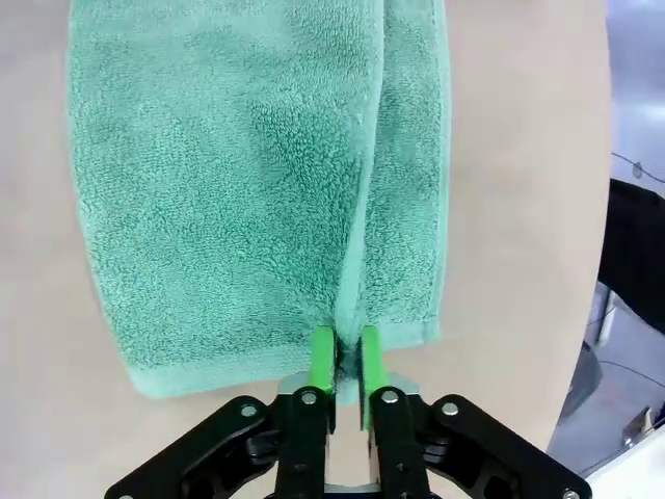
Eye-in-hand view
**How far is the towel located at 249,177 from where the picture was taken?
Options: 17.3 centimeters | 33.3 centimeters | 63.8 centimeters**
17.3 centimeters

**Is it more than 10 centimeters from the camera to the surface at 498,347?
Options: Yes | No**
Yes

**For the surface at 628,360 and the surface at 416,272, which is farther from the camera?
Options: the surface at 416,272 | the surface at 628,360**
the surface at 628,360

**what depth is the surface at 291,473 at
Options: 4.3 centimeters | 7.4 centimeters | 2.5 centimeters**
7.4 centimeters

